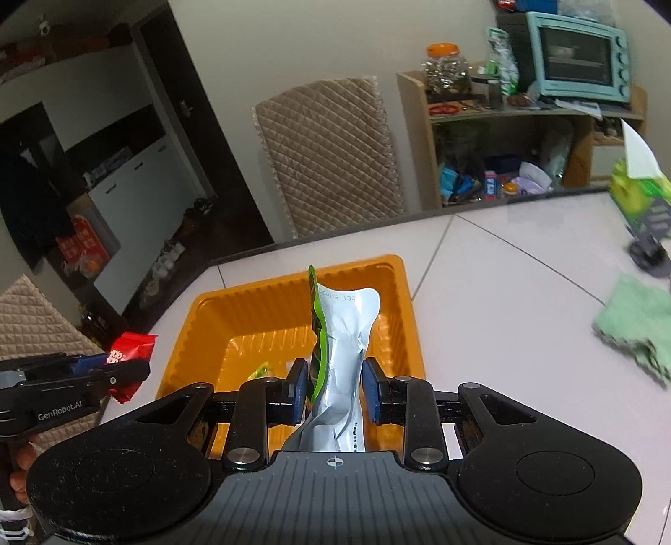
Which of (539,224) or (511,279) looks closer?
(511,279)

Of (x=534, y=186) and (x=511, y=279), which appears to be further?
(x=534, y=186)

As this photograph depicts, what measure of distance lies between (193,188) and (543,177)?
117.36 inches

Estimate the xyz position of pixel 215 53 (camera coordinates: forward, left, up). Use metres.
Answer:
(0.915, 0.477, 0.943)

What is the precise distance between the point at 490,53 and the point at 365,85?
556 millimetres

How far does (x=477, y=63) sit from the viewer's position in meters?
0.874

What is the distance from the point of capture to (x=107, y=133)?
1.778 metres

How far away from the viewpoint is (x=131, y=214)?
79.14 inches

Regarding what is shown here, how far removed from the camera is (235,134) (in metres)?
1.171

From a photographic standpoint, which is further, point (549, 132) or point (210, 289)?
point (549, 132)

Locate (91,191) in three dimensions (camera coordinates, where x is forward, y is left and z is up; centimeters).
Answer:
(160.9, 169.5, 68.6)

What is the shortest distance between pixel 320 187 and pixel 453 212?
679mm

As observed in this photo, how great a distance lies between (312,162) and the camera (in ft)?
3.346

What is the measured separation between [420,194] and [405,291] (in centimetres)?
110.2

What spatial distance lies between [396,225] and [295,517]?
500 mm

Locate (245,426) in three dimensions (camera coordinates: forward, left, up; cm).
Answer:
(6.8, 2.1, -3.3)

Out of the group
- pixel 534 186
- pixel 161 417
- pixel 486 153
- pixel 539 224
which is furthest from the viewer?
pixel 486 153

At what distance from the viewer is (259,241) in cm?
206.8

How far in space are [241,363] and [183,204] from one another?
279.1 cm

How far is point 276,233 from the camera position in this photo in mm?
1534

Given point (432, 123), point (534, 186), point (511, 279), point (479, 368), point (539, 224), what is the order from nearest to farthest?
point (479, 368) < point (511, 279) < point (539, 224) < point (432, 123) < point (534, 186)

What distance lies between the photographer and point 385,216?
1.125 m

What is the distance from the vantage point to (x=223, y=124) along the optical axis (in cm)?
113.7
